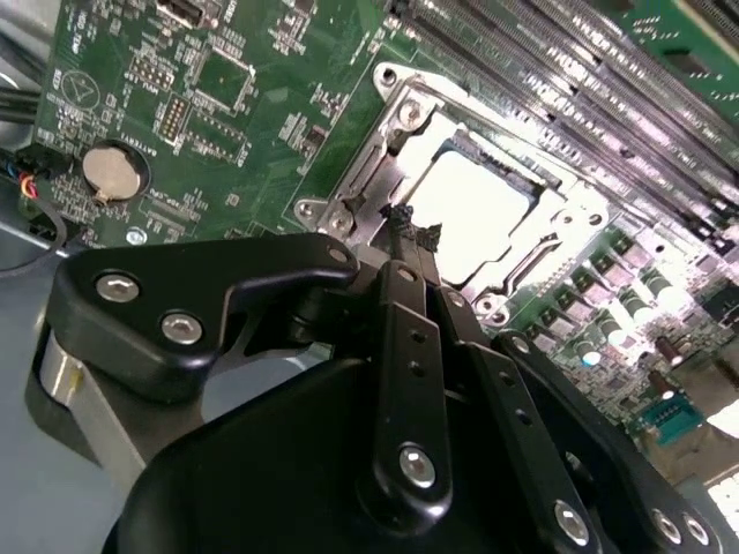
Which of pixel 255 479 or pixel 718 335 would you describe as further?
pixel 718 335

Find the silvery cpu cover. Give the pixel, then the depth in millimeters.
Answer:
[388, 133], 152 millimeters

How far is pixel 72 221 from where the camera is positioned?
0.179 metres

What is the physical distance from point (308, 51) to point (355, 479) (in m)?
0.129

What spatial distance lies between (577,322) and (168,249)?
168mm

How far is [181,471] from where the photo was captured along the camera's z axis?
5.5 centimetres

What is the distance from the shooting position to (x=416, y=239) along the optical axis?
0.154 meters

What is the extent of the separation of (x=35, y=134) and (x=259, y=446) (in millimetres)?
160

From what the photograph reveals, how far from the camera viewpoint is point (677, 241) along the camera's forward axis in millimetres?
178

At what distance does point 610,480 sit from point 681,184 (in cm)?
12.4

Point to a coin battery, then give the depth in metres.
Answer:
[112,173], 0.162 metres

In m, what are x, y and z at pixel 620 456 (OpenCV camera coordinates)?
(0.049, 0.035, 0.088)

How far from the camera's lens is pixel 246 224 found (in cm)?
17.8

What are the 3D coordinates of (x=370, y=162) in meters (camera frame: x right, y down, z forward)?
(0.001, -0.038, 0.157)

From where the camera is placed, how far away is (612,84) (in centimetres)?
14.4

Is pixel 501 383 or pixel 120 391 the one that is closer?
pixel 120 391

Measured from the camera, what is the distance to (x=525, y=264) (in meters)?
0.179

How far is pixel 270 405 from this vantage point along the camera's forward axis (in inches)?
2.77

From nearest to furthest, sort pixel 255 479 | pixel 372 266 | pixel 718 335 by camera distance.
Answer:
1. pixel 255 479
2. pixel 372 266
3. pixel 718 335
